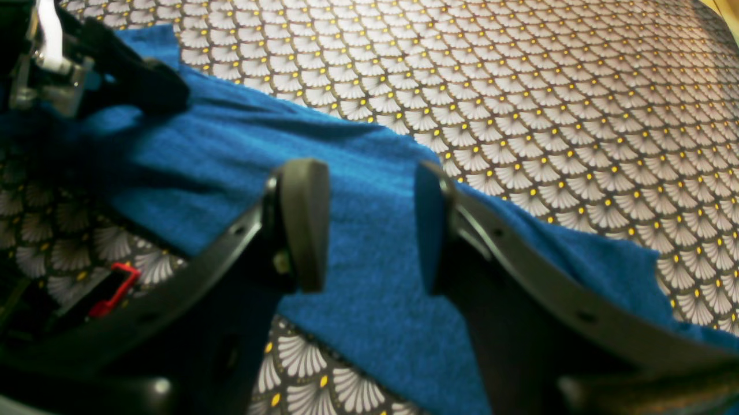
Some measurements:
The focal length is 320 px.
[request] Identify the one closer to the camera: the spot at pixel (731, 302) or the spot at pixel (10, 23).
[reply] the spot at pixel (10, 23)
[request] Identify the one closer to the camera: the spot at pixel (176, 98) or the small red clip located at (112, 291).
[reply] the small red clip located at (112, 291)
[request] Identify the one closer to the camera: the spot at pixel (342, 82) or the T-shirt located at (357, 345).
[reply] the T-shirt located at (357, 345)
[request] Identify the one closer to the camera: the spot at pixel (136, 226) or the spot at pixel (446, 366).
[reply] the spot at pixel (446, 366)
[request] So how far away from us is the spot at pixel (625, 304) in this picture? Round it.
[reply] approx. 21 centimetres
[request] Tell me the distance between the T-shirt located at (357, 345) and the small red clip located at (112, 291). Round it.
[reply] approx. 16 centimetres
